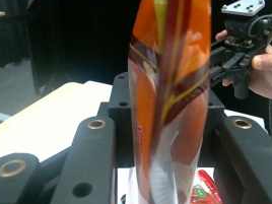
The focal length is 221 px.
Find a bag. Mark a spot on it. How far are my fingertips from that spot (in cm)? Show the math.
Where the fingertips would meet: at (161, 100), depth ≈ 11.2 cm
Bag: at (170, 76), depth ≈ 6.0 cm
Forward = object depth − fingertip depth = 6.0 − 11.2 = -5.2 cm
Right of the fingertips ≈ -0.2 cm
Down from the fingertips ≈ -0.7 cm
Total distance = √(forward² + right² + down²) = √((-5.2)² + (-0.2)² + (-0.7)²) = 5.3 cm
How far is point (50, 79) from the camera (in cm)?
154.7
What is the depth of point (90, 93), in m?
0.630
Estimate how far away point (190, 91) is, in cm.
6.1
